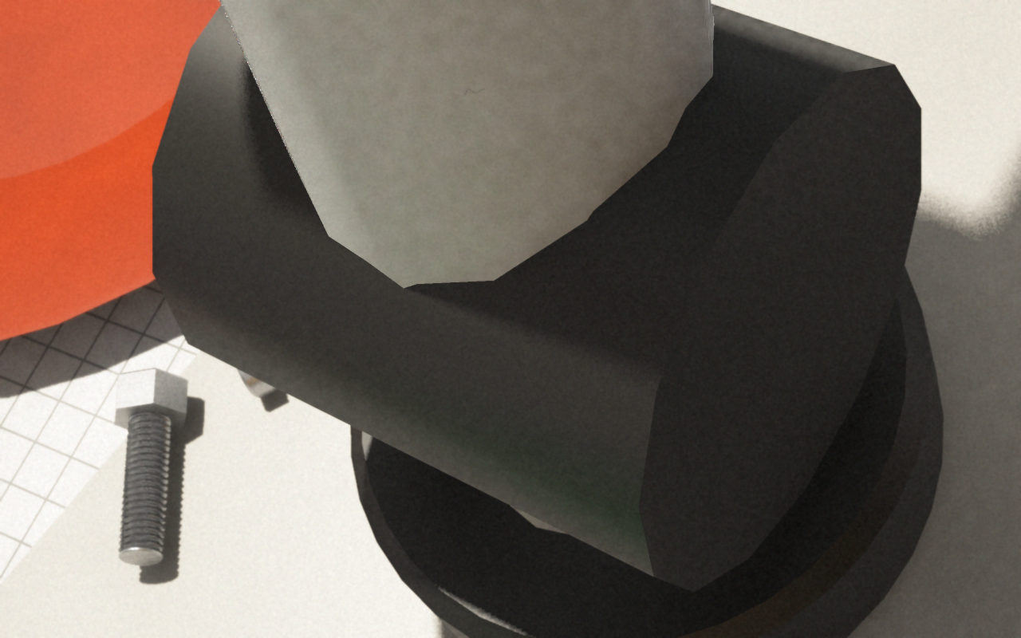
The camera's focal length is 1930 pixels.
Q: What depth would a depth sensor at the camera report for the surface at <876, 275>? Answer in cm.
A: 33.0cm
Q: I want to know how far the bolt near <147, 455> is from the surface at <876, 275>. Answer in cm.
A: 17.9cm
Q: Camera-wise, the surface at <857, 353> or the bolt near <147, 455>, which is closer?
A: the surface at <857, 353>
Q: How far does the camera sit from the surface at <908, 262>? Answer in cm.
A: 41.2cm
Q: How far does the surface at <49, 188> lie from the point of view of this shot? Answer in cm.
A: 48.1cm
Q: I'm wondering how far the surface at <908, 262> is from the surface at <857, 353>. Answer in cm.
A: 8.0cm
